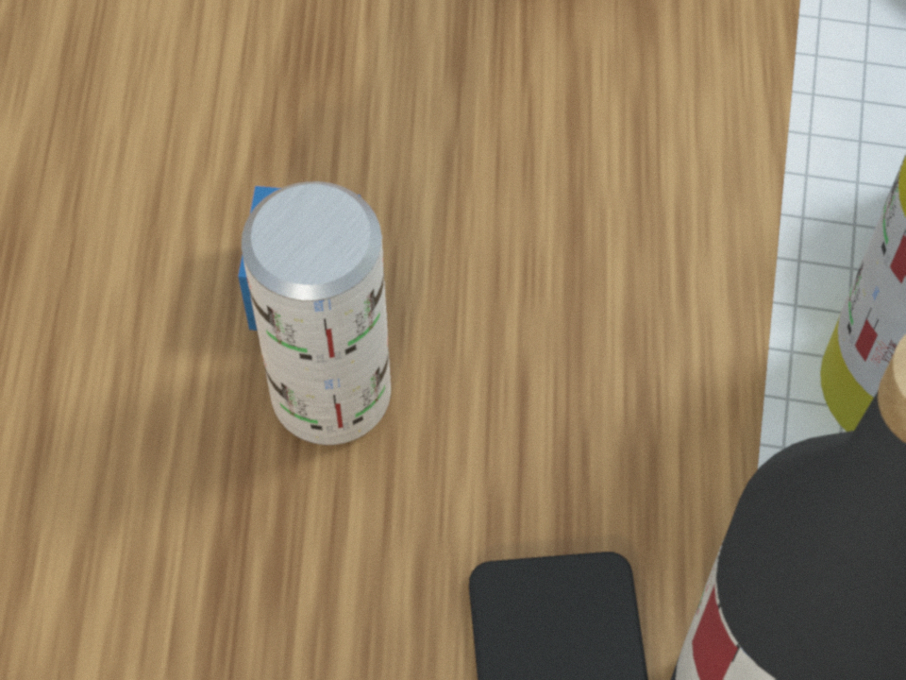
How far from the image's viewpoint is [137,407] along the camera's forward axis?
754mm

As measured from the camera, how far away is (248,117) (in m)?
0.831

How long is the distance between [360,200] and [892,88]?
1.064ft

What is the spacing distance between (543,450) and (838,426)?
0.431 feet

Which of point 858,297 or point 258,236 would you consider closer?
point 258,236

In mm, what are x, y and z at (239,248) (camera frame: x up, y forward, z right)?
(43, 794, -100)

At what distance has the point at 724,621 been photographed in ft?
1.809

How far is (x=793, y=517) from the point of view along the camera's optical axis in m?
0.497

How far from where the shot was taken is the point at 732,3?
866 millimetres

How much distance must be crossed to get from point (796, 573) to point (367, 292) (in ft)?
0.714

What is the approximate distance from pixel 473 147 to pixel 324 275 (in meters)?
0.211

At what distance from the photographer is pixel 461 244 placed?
79.6cm

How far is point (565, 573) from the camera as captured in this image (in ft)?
2.325

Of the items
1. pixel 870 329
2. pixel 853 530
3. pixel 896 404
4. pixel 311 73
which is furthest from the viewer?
pixel 311 73

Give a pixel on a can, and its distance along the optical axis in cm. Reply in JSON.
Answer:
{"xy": [320, 309], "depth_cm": 63.7}

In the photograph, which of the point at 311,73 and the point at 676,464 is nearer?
the point at 676,464

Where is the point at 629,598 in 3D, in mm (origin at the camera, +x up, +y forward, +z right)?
(-107, 704, 73)

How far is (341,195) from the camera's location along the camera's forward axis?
0.649 metres
